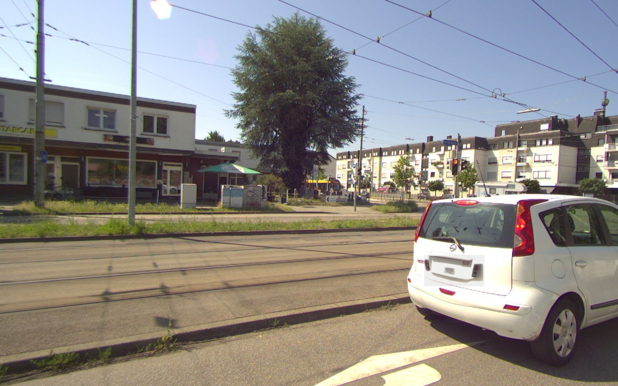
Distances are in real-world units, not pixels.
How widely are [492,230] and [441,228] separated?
655mm

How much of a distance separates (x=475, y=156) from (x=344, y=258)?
7211 cm

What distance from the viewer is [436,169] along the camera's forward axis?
7856 cm

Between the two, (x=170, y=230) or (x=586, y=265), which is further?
(x=170, y=230)

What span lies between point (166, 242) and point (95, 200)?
15.7 metres

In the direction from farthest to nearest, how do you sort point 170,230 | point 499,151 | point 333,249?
point 499,151, point 170,230, point 333,249

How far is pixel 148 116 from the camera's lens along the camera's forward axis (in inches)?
1161

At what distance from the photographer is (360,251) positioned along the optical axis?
28.3 feet

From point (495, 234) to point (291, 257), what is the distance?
4.77m

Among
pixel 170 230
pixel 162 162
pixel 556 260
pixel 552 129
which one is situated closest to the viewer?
pixel 556 260

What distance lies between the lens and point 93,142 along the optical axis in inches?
944

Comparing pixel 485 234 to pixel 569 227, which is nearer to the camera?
pixel 485 234

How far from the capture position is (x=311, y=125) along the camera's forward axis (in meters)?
34.1

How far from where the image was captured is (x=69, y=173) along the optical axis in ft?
85.0

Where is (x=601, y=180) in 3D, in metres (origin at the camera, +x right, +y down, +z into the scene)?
(48.25, -2.01, 57.89)

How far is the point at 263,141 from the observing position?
38.4 m

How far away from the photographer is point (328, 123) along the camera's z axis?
115 feet

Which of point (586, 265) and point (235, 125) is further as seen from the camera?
point (235, 125)

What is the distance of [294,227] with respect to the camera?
1190cm

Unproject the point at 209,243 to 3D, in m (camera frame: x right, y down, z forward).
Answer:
(-2.45, 1.21, 8.96)

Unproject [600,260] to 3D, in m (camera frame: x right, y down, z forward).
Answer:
(3.00, 0.66, 3.60)

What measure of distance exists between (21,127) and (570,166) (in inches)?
2988

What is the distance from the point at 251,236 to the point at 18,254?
5.14m
